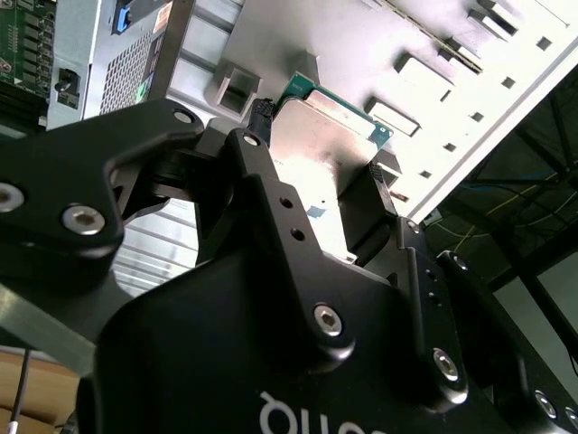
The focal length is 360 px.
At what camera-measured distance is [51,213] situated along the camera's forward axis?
0.202ft

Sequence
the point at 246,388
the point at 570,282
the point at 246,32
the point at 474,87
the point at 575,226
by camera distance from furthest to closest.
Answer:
the point at 575,226, the point at 570,282, the point at 474,87, the point at 246,32, the point at 246,388

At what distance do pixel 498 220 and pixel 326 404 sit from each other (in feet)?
5.600

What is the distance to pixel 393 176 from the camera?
1.200 feet

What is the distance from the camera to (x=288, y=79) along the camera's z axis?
1.102ft

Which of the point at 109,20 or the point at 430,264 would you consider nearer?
the point at 430,264

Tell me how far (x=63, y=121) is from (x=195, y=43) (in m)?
0.172

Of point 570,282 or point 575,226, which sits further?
point 575,226

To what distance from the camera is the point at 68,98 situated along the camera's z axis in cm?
17.9

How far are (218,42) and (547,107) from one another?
4.206ft

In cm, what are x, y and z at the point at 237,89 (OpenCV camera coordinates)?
(-4.6, -11.6, 32.9)

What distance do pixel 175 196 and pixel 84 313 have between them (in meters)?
0.052

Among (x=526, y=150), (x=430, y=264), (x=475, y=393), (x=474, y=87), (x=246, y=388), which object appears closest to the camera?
(x=246, y=388)

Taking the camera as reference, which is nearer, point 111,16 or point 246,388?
point 246,388

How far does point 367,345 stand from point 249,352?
0.092ft

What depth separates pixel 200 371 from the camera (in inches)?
2.25

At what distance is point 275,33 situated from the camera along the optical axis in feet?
1.018

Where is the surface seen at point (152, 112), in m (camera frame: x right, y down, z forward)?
(-0.038, -0.029, 0.102)

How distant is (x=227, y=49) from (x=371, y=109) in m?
0.145

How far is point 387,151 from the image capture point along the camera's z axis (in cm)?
38.4

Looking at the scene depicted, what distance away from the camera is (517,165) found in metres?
1.326

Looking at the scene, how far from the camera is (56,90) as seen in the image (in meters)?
0.177

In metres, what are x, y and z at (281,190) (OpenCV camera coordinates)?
(-0.002, -0.007, 0.095)
